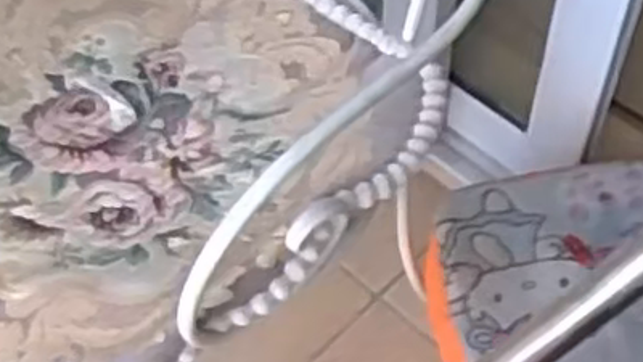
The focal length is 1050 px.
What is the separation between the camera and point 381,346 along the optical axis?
135.4 cm

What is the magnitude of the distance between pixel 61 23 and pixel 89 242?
0.807 feet

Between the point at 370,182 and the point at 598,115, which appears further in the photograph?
the point at 598,115

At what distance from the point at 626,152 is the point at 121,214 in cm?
81.5

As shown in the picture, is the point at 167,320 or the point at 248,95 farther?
the point at 248,95

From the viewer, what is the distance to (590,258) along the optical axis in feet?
3.448

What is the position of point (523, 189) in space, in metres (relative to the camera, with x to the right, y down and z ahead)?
(0.213, 0.009, 1.107)

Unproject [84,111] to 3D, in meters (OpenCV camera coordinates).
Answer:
(-0.208, -0.061, 0.926)

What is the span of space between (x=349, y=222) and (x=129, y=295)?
0.181 m

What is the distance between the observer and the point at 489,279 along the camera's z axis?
1062mm

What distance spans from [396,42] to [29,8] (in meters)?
0.347

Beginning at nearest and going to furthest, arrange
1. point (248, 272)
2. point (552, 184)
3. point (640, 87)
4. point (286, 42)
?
point (248, 272) < point (286, 42) < point (552, 184) < point (640, 87)

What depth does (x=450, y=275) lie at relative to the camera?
108.2 centimetres

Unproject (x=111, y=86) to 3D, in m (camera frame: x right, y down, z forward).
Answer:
(-0.187, -0.084, 0.940)

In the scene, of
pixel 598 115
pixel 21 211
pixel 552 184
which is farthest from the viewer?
pixel 598 115

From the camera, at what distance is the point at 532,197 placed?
3.624 feet

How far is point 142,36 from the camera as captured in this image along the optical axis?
978mm

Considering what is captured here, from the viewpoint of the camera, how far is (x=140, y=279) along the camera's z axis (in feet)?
2.699

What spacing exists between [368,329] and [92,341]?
60.7 cm

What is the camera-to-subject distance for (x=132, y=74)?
95.5cm

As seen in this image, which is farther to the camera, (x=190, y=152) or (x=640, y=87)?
(x=640, y=87)

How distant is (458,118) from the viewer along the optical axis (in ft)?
4.685

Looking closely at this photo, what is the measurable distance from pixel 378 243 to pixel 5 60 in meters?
0.568
